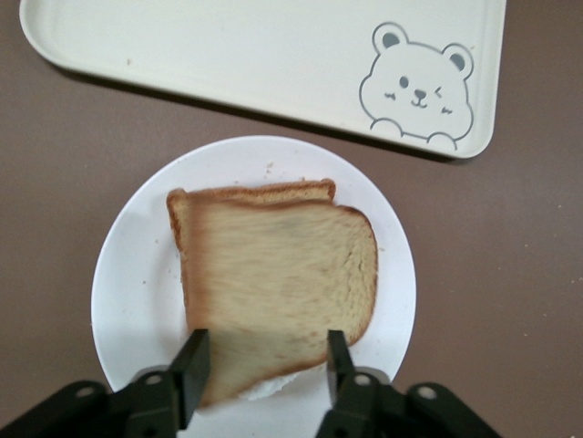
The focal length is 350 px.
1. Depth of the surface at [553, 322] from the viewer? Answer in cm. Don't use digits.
thirty-four centimetres
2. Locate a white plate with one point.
[138, 292]
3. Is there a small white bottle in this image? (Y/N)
N
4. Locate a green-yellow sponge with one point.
no green-yellow sponge in view
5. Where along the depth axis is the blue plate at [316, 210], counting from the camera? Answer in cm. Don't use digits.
not in frame
